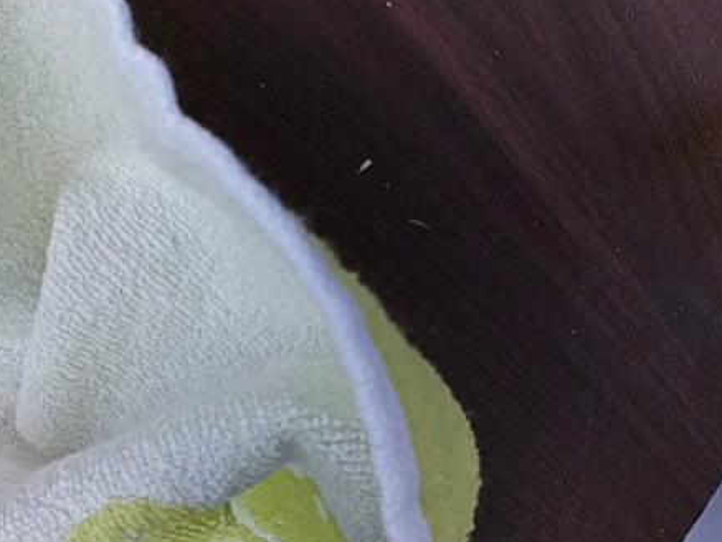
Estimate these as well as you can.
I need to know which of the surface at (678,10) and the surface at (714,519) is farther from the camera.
the surface at (714,519)

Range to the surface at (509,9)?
16.5 centimeters

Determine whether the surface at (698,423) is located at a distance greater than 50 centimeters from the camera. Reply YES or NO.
NO

